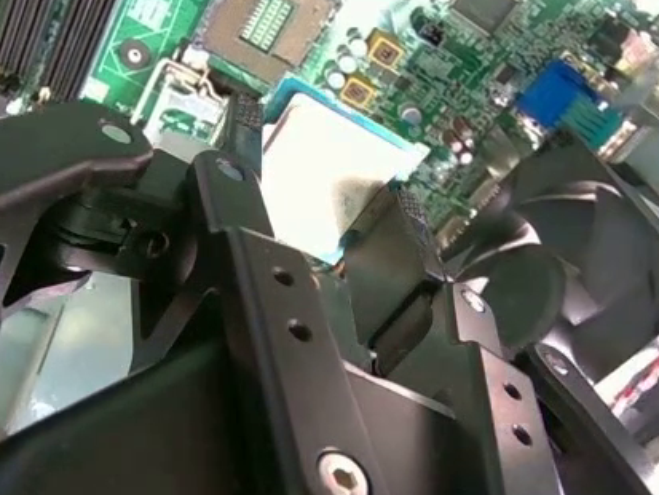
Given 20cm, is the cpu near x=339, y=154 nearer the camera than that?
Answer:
Yes.
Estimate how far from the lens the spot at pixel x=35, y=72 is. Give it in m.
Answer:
0.240m.
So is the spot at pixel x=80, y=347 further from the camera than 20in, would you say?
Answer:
No.
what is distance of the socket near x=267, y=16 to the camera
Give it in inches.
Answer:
9.4in.
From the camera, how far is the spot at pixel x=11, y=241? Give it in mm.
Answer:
87mm.
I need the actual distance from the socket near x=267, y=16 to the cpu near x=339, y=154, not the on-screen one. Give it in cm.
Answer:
11.1cm.
